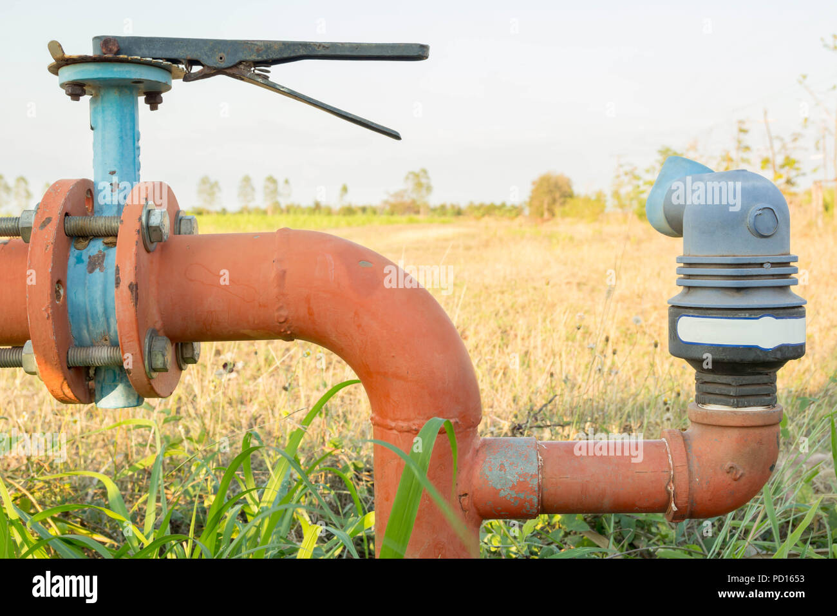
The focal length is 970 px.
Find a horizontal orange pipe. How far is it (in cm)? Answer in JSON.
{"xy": [632, 468], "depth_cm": 83.2}
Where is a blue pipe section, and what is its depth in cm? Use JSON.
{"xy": [109, 203], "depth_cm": 83.7}
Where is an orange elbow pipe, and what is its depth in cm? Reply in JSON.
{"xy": [349, 329], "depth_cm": 79.4}
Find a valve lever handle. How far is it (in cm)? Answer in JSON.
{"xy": [259, 58], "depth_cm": 84.6}
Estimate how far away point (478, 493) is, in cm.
82.0
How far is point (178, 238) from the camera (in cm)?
81.5
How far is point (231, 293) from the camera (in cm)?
79.8
